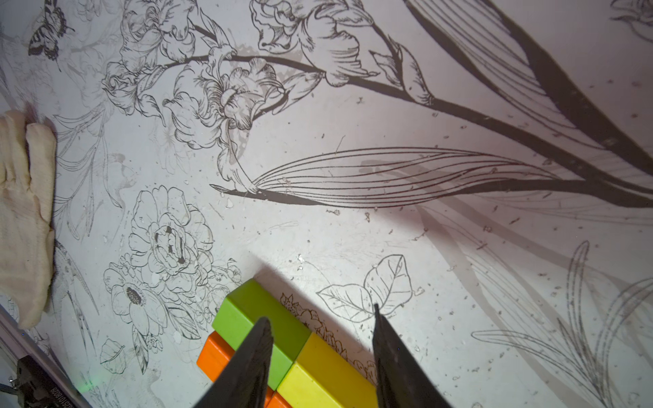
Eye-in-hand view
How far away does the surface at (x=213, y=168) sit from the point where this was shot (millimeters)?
The surface at (x=213, y=168) sits about 188 mm away.
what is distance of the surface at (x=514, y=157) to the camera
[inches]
Depth: 5 in.
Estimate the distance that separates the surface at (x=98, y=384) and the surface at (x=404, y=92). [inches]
The distance is about 18 in.
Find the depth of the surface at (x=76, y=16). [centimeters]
The depth is 23 cm.
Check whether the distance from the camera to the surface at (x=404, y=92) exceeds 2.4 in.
yes
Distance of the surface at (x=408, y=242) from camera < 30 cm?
yes
